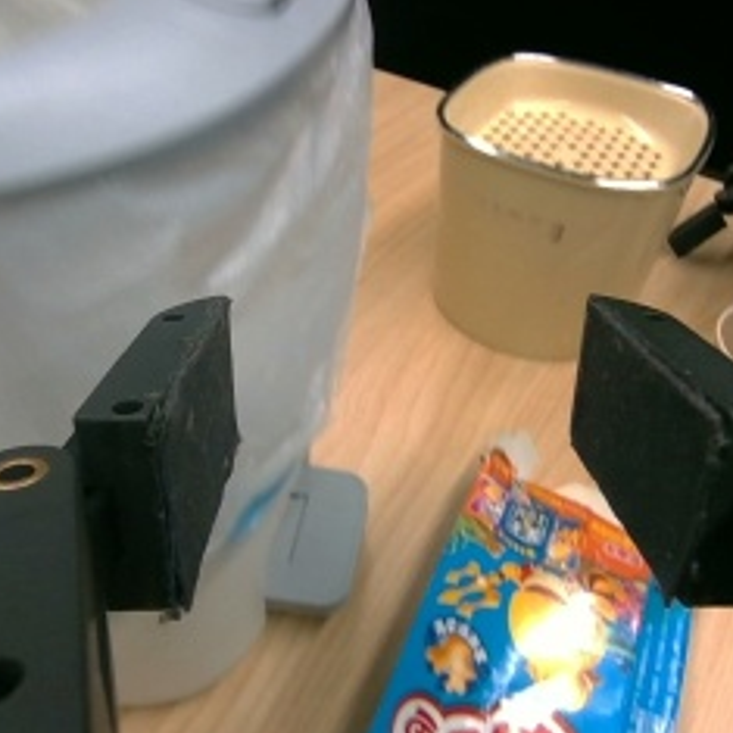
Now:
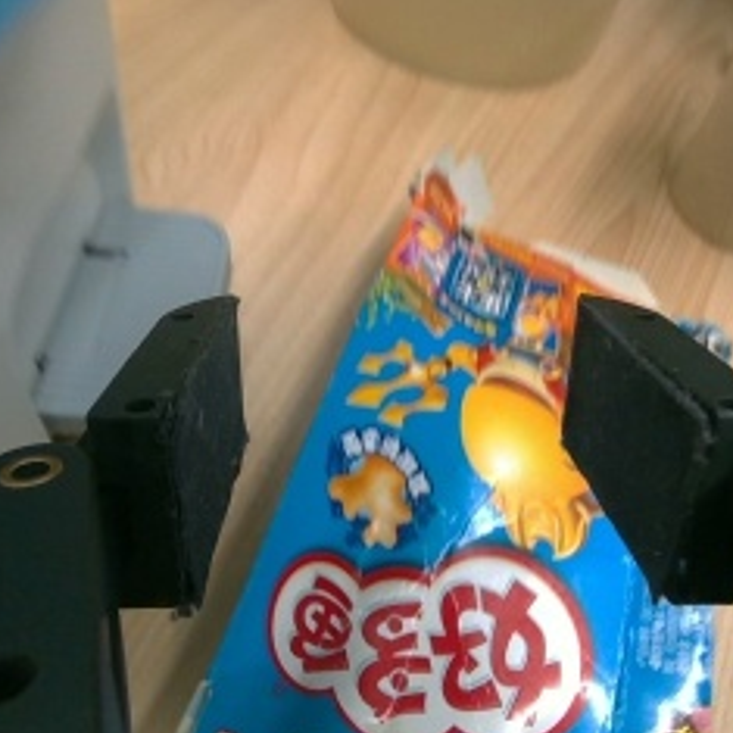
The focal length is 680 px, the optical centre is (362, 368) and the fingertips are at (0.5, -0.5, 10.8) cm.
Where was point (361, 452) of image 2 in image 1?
[446, 632]
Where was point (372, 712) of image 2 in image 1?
out of view
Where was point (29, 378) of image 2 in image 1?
[259, 576]
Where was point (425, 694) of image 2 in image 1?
out of view
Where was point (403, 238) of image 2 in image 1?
[475, 493]
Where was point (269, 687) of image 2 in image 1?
out of view
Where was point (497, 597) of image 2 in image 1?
[527, 732]
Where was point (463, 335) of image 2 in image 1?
[512, 557]
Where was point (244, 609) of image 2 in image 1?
[376, 724]
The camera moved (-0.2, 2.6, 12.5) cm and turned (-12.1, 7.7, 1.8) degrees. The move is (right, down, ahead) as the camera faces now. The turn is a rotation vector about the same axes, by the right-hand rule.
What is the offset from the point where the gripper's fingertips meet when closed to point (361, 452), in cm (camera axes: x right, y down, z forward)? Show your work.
In image 1: (446, 632)
Lens distortion: small, but there's too little parallax to triangulate reliably
Estimated depth: about 16.4 cm
Right of the camera = (x - centre x) * depth / focal length = (361 - 362) * 16.4 / 680 = 0.0 cm
Down from the camera = (y - centre y) * depth / focal length = (452 - 368) * 16.4 / 680 = 2.0 cm
Offset = (right, down, depth) - fingertips = (0.0, 2.0, 16.4) - (0.5, -0.5, 10.8) = (-0.5, 2.5, 5.6) cm
If I closed now, would that point be between the fingertips? no
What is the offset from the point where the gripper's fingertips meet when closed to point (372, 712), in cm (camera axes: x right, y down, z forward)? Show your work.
In image 1: out of view, so can't triangulate
Estimated depth: about 13.8 cm
Right of the camera = (x - centre x) * depth / focal length = (372 - 362) * 13.8 / 680 = 0.2 cm
Down from the camera = (y - centre y) * depth / focal length = (712 - 368) * 13.8 / 680 = 7.0 cm
Offset = (right, down, depth) - fingertips = (0.2, 7.0, 13.8) - (0.5, -0.5, 10.8) = (-0.3, 7.5, 3.0) cm
If I closed now, would that point be between the fingertips? no
